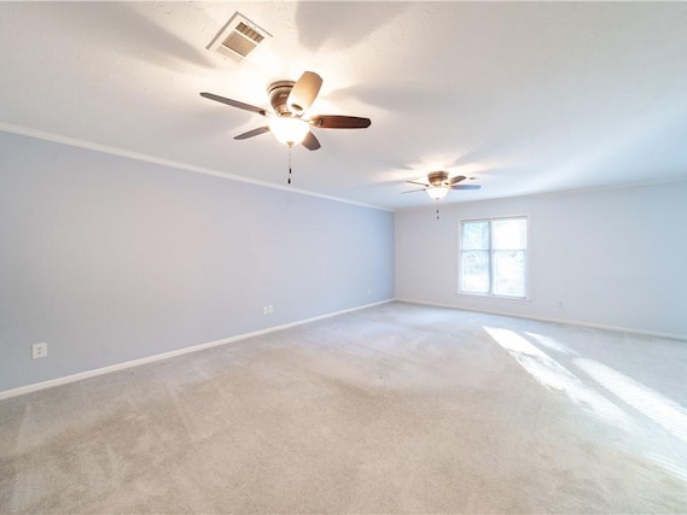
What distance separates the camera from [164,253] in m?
3.41

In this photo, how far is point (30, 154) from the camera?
2.58m

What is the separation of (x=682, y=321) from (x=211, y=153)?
22.4ft

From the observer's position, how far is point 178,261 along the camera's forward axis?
11.6 feet

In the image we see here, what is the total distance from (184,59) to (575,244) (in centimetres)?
613

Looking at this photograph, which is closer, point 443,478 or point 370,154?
point 443,478

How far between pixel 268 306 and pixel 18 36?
3699 mm

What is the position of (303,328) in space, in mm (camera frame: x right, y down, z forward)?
(-679, 1203, 4822)

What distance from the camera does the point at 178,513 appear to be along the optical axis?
1424mm

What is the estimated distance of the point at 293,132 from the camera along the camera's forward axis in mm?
1891

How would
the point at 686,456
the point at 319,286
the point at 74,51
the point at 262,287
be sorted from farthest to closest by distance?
1. the point at 319,286
2. the point at 262,287
3. the point at 686,456
4. the point at 74,51

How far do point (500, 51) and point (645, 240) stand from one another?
489cm

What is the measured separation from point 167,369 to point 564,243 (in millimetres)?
6414

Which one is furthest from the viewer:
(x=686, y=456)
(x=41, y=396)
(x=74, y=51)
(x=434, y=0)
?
(x=41, y=396)

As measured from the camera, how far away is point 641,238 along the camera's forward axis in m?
4.52

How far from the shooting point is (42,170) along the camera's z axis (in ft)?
8.66

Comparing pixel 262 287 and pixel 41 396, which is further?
pixel 262 287

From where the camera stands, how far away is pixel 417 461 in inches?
70.9

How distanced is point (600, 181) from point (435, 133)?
3.55 metres

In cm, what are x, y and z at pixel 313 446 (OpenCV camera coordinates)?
(-21, 127, 192)

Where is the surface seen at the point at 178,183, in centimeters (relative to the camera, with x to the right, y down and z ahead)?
(-206, -91, 352)

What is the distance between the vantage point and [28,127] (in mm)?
2493

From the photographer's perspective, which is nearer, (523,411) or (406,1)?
(406,1)
